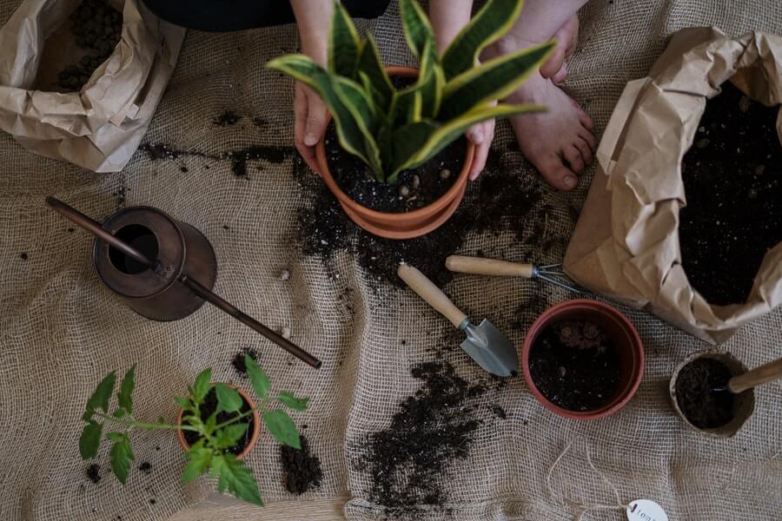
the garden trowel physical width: 4.7 cm
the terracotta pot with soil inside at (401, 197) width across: 16.7 cm
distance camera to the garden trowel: 115.4 cm
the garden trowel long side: 20.2 cm
